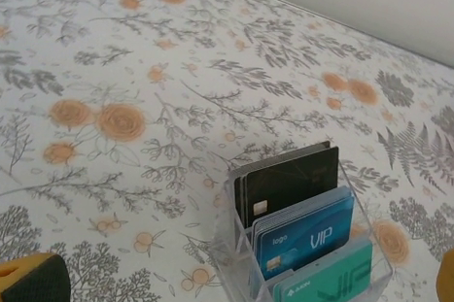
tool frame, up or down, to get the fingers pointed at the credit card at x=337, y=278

down

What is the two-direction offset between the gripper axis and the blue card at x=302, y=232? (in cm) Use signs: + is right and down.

(3.6, 10.2)

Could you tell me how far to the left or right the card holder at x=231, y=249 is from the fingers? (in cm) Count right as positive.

-1.1

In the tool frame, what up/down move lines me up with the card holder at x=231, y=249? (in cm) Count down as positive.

11.0

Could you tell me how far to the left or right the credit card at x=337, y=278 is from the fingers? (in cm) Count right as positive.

6.2

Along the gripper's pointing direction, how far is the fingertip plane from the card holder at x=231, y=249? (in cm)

12.6

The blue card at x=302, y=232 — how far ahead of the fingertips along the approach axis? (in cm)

13.4

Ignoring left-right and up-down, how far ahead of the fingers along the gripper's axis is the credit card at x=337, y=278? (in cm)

12.6

